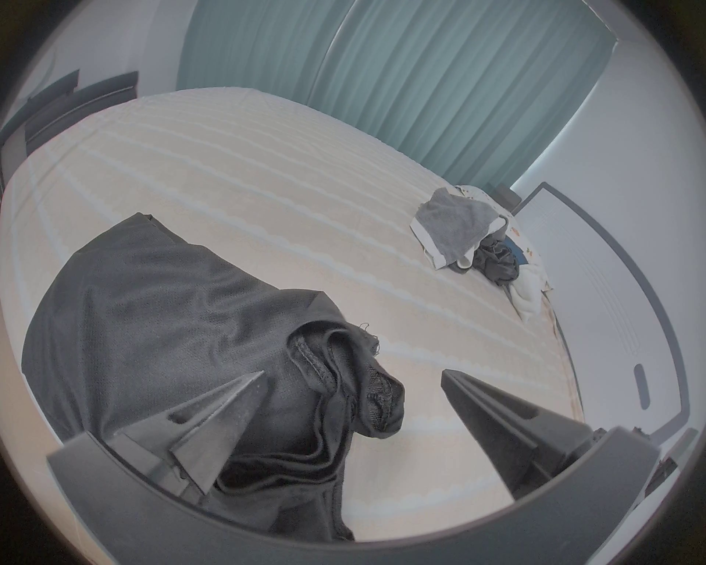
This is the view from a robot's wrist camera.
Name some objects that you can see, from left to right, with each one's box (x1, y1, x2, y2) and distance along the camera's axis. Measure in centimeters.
1. gray cloth: [415, 188, 499, 265]; 33.8 cm
2. dark crumpled clothing: [472, 235, 519, 286]; 38.1 cm

